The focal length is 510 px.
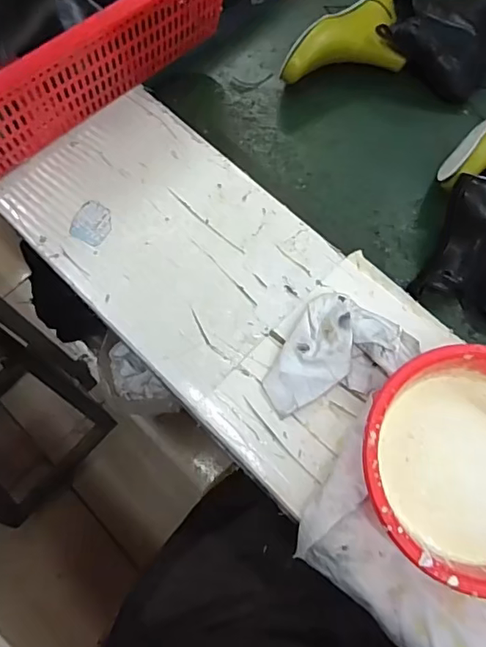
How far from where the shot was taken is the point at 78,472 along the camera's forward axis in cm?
124.7

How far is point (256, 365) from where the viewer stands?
525 mm

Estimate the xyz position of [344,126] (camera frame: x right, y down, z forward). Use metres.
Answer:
(0.136, -0.266, 0.655)

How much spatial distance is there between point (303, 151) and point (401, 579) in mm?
492

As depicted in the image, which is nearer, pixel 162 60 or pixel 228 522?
pixel 228 522

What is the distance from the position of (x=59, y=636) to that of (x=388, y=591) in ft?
3.359

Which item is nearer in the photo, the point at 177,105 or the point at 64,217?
the point at 64,217

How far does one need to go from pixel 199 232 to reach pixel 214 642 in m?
0.394

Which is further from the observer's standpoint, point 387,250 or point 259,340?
point 387,250

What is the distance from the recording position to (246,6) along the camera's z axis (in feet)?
3.438

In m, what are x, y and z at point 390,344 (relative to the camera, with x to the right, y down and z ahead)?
(0.143, 0.019, 0.491)

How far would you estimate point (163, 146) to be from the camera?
604mm

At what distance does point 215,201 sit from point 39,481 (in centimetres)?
92.5

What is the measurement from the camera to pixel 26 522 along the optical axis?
1.216m

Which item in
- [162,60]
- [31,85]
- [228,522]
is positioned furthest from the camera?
[162,60]

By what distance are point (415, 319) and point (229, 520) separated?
292 millimetres

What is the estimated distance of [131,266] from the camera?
56.7cm

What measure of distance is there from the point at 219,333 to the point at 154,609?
0.872ft

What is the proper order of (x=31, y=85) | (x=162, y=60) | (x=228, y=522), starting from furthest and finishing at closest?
1. (x=162, y=60)
2. (x=228, y=522)
3. (x=31, y=85)

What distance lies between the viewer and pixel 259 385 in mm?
519

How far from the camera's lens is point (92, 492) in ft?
4.100

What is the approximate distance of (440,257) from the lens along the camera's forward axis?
0.555 m

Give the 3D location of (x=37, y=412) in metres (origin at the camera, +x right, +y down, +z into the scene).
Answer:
(-0.509, 0.215, 1.308)
